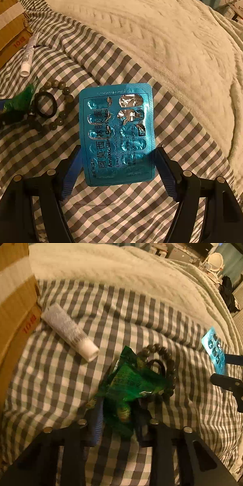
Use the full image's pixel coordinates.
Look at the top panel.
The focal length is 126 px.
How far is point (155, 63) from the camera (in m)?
0.156
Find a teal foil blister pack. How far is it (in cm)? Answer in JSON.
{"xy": [118, 133], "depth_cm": 9.9}
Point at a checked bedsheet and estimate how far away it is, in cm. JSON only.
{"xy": [120, 212], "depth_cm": 12.7}
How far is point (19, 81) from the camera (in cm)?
16.9
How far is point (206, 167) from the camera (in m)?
0.139
